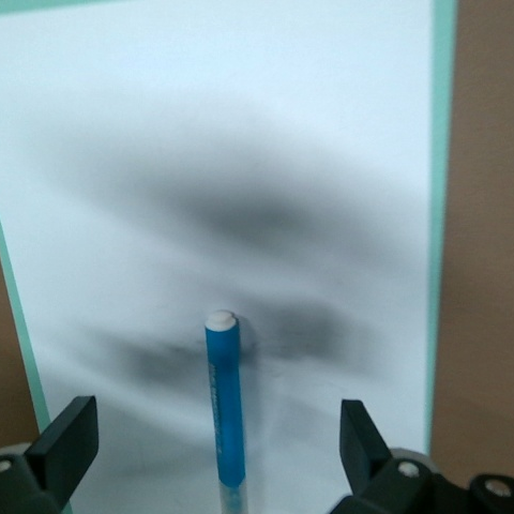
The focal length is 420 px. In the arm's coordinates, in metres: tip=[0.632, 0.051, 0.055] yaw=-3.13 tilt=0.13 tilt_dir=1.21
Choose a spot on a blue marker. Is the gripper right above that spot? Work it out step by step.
Blue marker: at (222, 331)
Where the gripper would land: (231, 357)
Offset right in the image: about -0.004 m
Offset up in the image: about 0.013 m
Image right, in the arm's axes = (cos(yaw), sin(yaw)) = (cos(-3.13), sin(-3.13)) = (-1.000, -0.012)
Image up, in the arm's axes = (-sin(yaw), cos(yaw)) = (0.012, -1.000)
Move = offset right * image right + offset up * image up = -0.004 * (-1.000, -0.012) + 0.013 * (0.012, -1.000) = (0.004, -0.013) m
New position = tip + move = (0.632, 0.051) + (0.004, -0.013) = (0.636, 0.038) m
Length of the move = sqrt(0.004^2 + (-0.013)^2) = 0.014 m
Lined up (within 0.02 m)? 0.014 < 0.02, so yes
